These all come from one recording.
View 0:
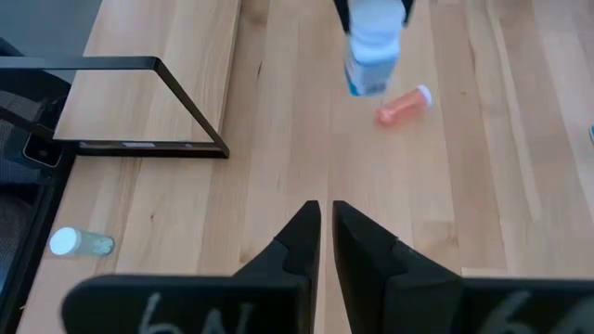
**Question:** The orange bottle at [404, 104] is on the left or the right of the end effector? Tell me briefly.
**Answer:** Going by the photo, right.

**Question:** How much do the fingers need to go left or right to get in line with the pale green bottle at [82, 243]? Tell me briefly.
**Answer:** Approximately 22.4 centimeters left.

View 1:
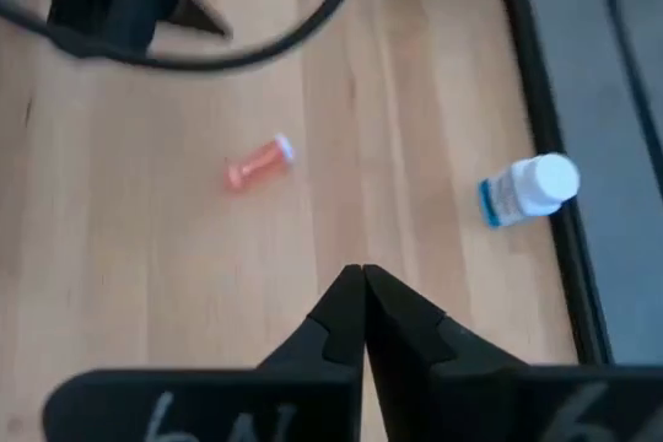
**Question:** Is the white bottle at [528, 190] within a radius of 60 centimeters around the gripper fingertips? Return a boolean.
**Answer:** True

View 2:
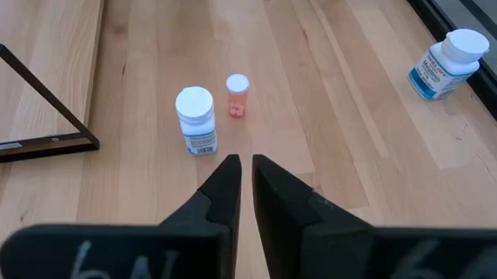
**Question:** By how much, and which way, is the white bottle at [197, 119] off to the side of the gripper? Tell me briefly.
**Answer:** It's 3.2 centimeters left.

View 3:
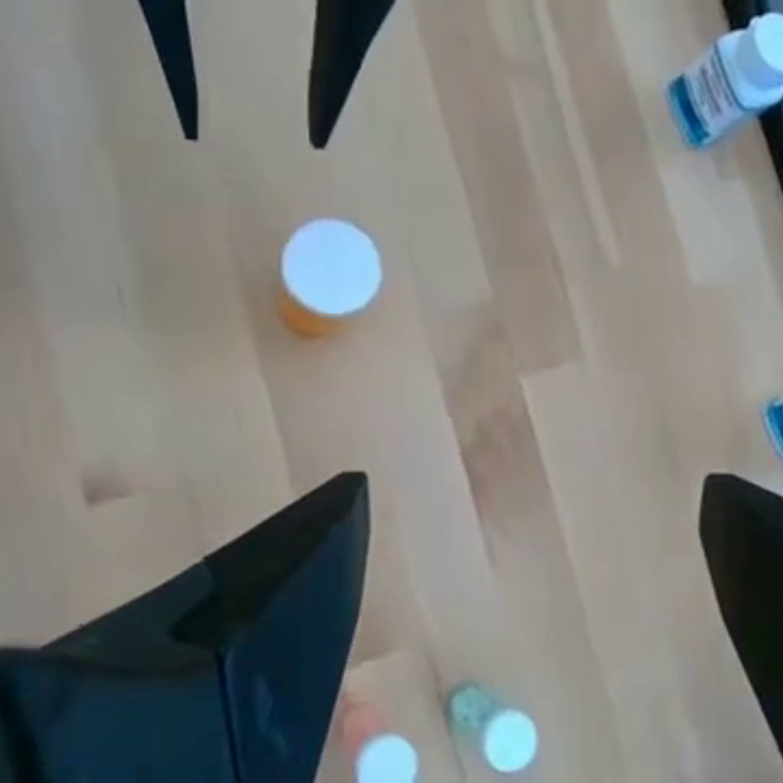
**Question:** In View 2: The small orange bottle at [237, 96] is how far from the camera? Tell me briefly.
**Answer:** That's 33.4 centimeters.

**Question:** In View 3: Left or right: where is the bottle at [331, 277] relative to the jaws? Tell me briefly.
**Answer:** Left, I think.

